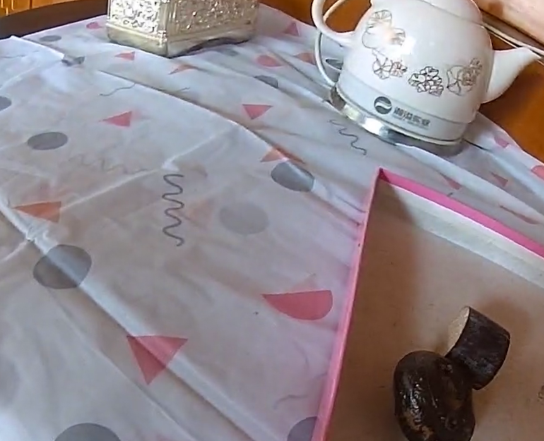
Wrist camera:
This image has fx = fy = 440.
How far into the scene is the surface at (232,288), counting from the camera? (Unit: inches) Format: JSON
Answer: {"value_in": 8.3}
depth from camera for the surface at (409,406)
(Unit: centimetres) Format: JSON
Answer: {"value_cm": 14.8}
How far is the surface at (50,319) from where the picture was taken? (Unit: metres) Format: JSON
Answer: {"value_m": 0.170}
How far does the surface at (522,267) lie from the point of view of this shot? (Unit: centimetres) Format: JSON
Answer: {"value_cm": 28.6}
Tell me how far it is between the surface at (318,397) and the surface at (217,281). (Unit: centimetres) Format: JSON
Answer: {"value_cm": 7.6}
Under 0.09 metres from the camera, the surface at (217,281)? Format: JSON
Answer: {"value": false}
